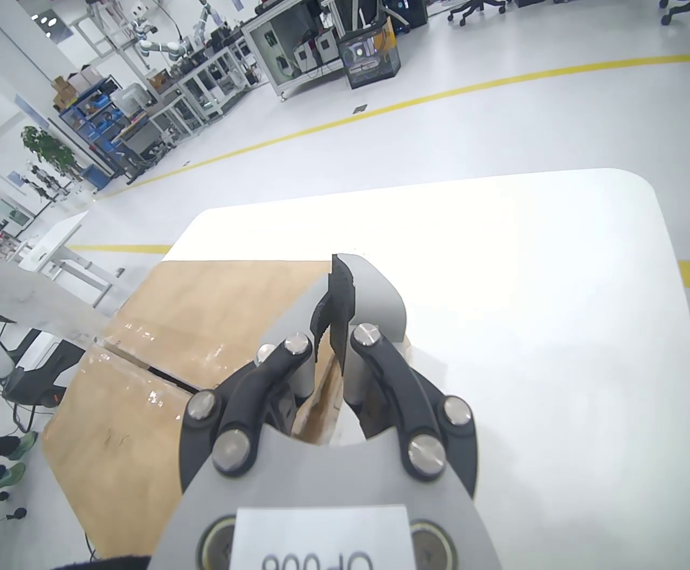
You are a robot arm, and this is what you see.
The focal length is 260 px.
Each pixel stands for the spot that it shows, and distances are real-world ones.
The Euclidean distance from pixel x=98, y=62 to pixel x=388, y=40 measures 18.1 feet.
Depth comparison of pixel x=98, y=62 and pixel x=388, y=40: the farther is pixel x=98, y=62.
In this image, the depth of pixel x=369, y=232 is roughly 1.5 feet.
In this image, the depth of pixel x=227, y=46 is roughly 13.8 feet.
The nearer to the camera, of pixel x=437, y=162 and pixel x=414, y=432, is pixel x=414, y=432.
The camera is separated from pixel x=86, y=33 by 12.3 feet.
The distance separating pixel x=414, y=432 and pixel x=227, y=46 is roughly 19.8 feet.
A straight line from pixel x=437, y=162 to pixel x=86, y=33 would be 20.5 feet long.
